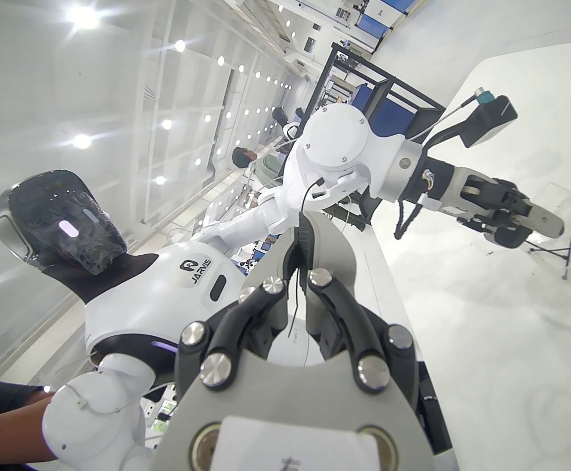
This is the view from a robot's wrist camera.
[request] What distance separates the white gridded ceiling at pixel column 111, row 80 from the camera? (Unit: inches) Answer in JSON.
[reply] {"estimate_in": 116.2}
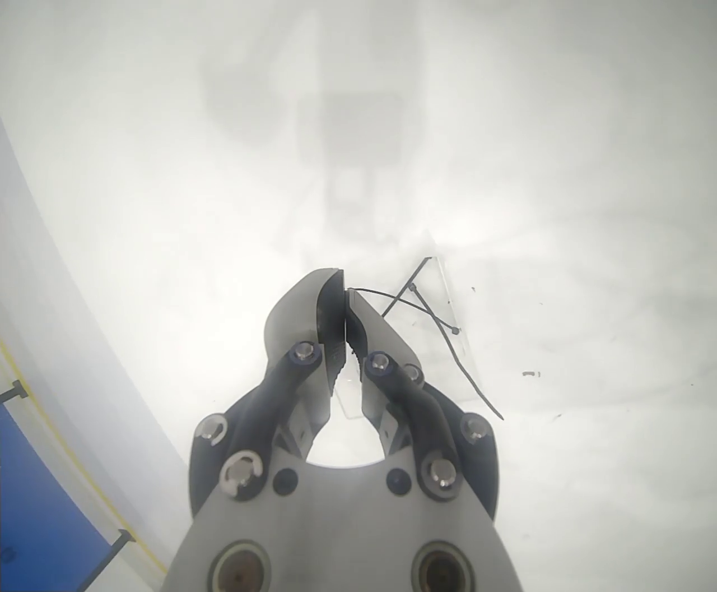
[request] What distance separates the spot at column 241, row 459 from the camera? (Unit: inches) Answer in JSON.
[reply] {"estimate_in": 2.4}
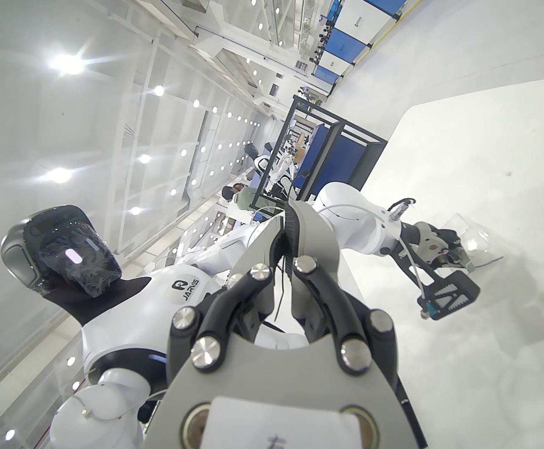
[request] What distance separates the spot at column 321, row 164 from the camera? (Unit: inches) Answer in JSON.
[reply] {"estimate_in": 55.2}
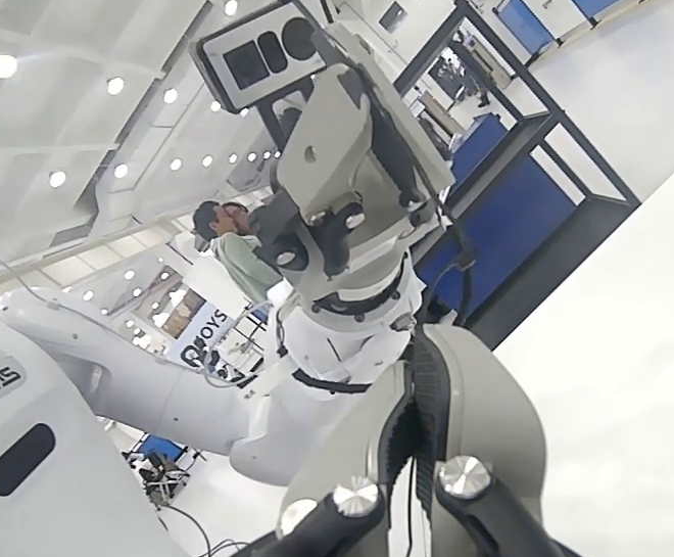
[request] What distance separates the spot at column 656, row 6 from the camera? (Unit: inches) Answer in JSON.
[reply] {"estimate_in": 154.2}
